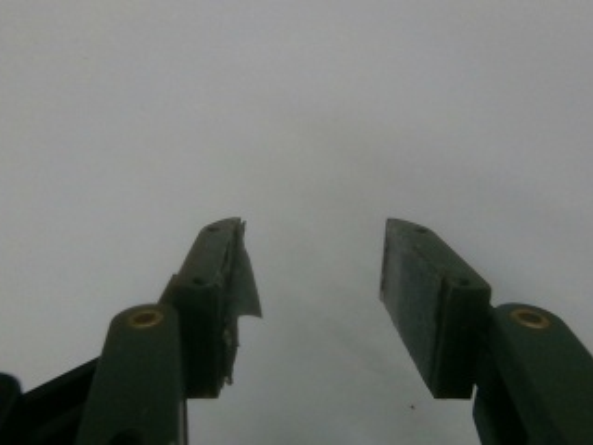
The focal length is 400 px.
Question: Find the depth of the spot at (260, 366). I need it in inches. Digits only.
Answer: 6

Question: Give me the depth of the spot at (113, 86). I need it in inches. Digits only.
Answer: 8

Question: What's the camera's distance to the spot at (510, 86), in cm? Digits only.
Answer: 19

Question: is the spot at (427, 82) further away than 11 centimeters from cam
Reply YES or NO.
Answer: YES

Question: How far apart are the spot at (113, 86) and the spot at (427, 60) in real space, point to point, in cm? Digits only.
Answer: 15

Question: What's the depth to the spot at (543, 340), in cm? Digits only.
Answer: 7

